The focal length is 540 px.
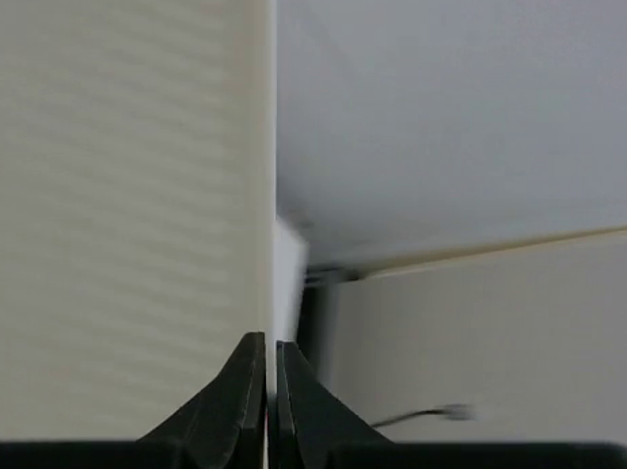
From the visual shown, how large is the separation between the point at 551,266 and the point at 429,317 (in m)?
0.19

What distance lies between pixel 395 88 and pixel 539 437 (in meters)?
0.46

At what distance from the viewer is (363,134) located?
0.66 m

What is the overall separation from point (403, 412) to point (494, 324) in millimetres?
182

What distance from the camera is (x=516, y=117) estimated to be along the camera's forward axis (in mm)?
609

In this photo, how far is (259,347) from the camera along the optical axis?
0.13 metres

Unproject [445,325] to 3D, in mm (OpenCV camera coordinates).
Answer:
(197, 138, 807)

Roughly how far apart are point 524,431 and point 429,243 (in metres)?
0.30

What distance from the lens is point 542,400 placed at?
0.69 meters

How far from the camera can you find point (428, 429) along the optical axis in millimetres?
739

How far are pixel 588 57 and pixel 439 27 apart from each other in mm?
147

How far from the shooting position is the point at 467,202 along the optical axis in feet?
2.46

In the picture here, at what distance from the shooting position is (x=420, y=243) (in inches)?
33.50

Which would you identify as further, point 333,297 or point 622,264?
point 333,297

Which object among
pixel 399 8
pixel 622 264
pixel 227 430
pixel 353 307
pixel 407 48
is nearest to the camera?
pixel 227 430

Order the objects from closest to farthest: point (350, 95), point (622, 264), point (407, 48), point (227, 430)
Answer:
point (227, 430) → point (407, 48) → point (350, 95) → point (622, 264)

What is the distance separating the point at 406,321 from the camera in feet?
2.76

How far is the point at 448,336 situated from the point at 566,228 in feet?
0.74

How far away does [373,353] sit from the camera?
837 mm

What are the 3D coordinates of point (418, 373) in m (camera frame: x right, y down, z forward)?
(0.155, 0.206, 0.788)

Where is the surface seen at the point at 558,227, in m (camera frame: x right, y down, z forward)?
(0.343, -0.009, 0.775)

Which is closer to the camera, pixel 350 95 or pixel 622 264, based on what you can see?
pixel 350 95

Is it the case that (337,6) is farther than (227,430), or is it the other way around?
(337,6)
